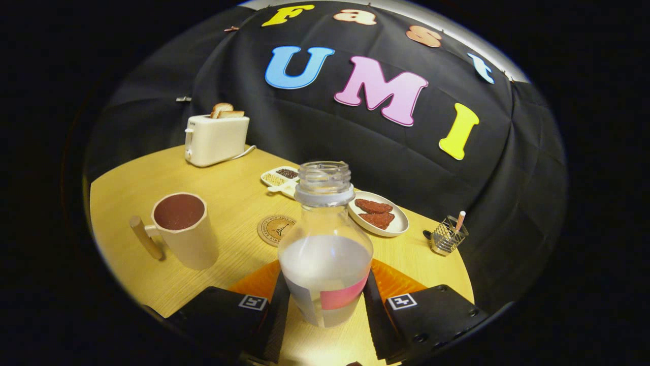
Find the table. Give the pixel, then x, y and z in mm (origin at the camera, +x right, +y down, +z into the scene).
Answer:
[228,188], at (-254, -4, 364)

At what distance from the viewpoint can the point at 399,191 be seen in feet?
2.26

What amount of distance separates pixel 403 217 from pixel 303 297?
410 millimetres

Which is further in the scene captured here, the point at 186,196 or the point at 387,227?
the point at 387,227

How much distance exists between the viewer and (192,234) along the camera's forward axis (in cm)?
12.3

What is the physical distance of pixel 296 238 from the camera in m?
0.09

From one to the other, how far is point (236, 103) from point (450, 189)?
1.16 meters

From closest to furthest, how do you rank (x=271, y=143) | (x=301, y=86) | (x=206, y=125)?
(x=206, y=125) < (x=301, y=86) < (x=271, y=143)

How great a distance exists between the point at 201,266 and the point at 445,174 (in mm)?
861

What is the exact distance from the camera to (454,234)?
0.34 meters

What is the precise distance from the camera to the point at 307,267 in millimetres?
81

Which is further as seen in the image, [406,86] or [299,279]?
[406,86]

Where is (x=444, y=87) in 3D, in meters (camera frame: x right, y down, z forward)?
(0.508, -0.521, 0.457)

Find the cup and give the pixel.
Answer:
(184, 230)

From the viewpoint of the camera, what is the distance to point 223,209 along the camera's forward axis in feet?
0.94

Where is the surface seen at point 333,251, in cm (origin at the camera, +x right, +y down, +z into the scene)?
(0.2, 3.8, 8.4)

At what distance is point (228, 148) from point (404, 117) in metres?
0.67

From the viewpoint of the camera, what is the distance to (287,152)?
70.7 cm

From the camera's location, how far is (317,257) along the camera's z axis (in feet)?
0.27
